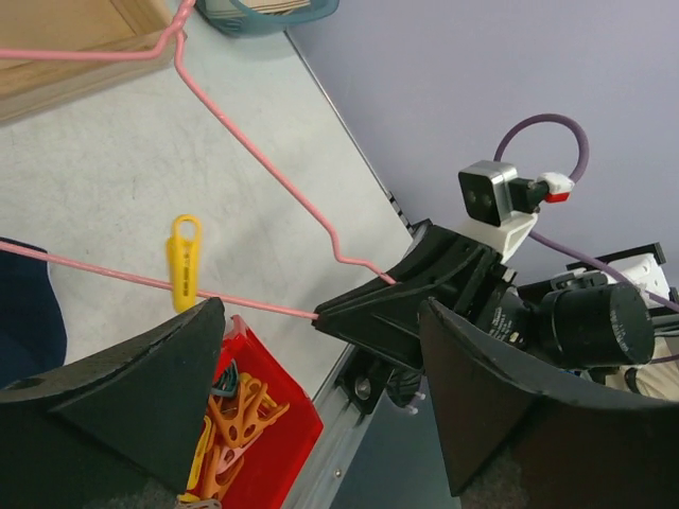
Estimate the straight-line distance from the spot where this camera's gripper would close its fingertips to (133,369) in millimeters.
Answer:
74

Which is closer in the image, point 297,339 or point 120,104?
point 120,104

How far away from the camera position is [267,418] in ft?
1.282

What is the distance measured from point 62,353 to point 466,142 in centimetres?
62.7

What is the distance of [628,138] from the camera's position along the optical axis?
0.584 m

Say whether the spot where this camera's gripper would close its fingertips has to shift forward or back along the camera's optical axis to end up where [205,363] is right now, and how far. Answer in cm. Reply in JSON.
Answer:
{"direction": "back", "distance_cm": 2.1}

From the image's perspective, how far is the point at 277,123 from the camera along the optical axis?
1.899 feet

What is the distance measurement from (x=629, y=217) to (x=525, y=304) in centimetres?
46.5

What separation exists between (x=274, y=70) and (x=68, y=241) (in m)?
0.393

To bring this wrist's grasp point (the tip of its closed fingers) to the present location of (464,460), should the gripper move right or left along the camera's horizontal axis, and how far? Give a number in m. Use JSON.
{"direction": "right", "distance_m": 0.035}

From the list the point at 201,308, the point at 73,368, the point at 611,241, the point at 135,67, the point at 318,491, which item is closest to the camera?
the point at 73,368

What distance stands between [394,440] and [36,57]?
1.845 feet

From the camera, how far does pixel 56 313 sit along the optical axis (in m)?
0.304

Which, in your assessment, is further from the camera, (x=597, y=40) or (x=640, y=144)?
(x=640, y=144)

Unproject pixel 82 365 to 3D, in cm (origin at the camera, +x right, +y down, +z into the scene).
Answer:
(-5.4, 2.2, 8.7)

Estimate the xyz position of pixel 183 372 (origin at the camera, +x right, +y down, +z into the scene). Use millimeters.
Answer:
(-41, 30, 111)

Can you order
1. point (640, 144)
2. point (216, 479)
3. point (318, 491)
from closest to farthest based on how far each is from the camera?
point (216, 479) → point (318, 491) → point (640, 144)

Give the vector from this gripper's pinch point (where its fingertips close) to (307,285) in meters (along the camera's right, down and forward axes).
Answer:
(-0.033, 0.016, 0.379)

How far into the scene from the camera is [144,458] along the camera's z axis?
90 mm

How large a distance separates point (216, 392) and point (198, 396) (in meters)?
0.248

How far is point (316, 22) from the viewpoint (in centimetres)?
69.1

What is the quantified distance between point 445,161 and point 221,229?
0.432 meters

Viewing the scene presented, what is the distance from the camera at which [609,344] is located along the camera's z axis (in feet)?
0.856

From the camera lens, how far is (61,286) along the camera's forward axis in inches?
13.04

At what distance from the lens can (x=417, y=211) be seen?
798 mm

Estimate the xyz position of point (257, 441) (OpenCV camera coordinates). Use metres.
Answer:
(-0.075, 0.172, 0.391)

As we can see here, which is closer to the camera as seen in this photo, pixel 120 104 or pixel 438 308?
pixel 438 308
